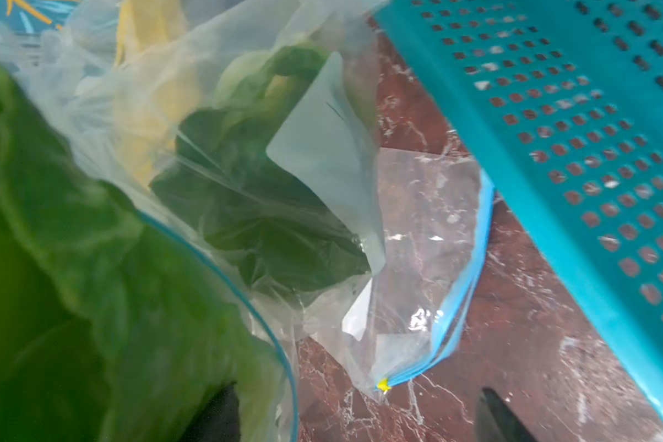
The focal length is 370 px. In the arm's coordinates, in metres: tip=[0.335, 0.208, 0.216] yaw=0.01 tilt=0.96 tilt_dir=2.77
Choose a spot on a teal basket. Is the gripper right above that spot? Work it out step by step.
Teal basket: pixel (642, 43)
Where the gripper would land: (636, 256)
Error right in the picture ≈ -0.006 m
Error up in the picture ≈ 0.111 m
Picture right, in the arm's axes = (cos(yaw), sin(yaw)) = (cos(0.01), sin(0.01)) = (1.000, 0.010)
Picture up, in the arm's axes = (-sin(yaw), cos(yaw)) = (-0.010, 1.000)
Move = error right × picture right + error up × picture up = -0.006 × (1.000, 0.010) + 0.111 × (-0.010, 1.000) = (-0.007, 0.111) m
Goal = tip + move = (0.335, 0.208) + (-0.007, 0.111) = (0.328, 0.319) m
Distance to move = √((-0.007)² + 0.111²) = 0.111 m
Lined up (within 0.02 m)? 0.111 ≥ 0.02, so no
